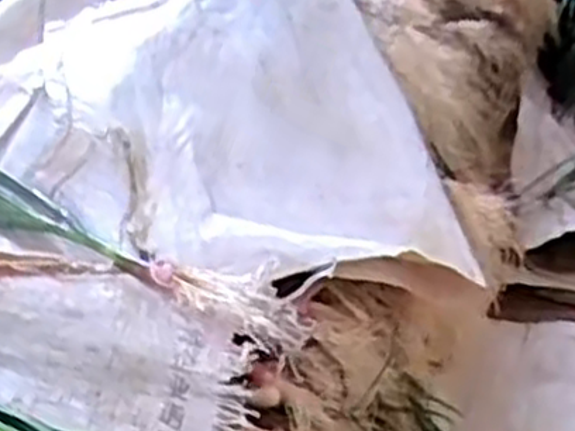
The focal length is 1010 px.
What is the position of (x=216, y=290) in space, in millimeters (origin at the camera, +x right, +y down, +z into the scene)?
(-44, 47, 624)

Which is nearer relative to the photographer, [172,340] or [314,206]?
[172,340]

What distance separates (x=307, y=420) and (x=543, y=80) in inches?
33.91

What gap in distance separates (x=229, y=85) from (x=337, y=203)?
5.29 inches

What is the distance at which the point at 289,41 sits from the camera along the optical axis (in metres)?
0.90

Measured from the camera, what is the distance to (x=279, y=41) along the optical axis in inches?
35.15

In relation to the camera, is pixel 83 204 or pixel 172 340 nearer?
pixel 172 340

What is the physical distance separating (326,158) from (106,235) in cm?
20.2

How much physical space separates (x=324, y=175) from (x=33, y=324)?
282 mm

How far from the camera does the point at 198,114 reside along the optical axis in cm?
80.4

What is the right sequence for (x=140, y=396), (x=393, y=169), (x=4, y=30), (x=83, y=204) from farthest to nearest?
(x=4, y=30) → (x=393, y=169) → (x=83, y=204) → (x=140, y=396)

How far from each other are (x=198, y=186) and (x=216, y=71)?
132 mm

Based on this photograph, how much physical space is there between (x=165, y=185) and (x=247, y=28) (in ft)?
0.64

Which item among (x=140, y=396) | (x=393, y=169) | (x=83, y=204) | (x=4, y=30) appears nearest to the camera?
(x=140, y=396)

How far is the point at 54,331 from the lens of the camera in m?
0.65

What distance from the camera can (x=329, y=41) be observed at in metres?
0.92

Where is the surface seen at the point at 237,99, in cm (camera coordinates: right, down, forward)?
(-4.1, -9.4, 82.6)

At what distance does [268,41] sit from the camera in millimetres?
886

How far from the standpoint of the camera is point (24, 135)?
0.80 metres

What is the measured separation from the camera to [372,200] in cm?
82.5

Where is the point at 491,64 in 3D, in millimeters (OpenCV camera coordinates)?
(253, -189, 1298)

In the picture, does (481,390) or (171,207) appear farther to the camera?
(481,390)

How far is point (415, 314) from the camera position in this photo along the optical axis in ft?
2.83
